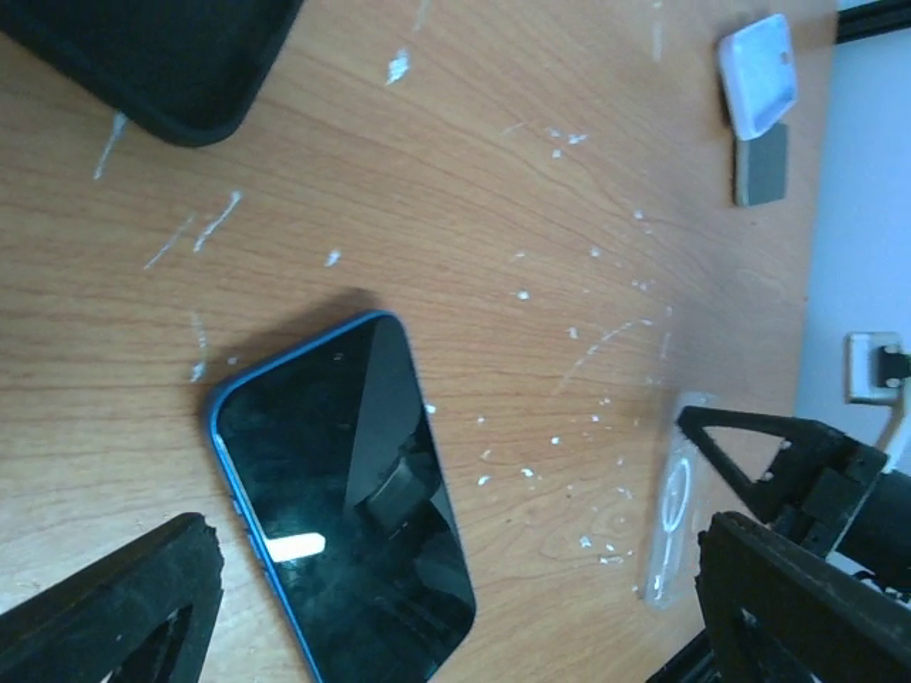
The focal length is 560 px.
how much to move the arm left or right and up or down so it lines up with the black case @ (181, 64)
Answer in a sentence.

2.7 inches left and 3.0 inches up should do it.

How far should the end effector advance along its axis to be level with the black case? Tell me briefly.

3.0 inches forward.

How far should the end effector advance along its axis to be level with the phone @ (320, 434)? Answer in a sentence.

I'd say 2.7 inches.

Horizontal alignment with the phone requires moving which way, left or right? Answer in a sentence.

Pretty sure it's left.

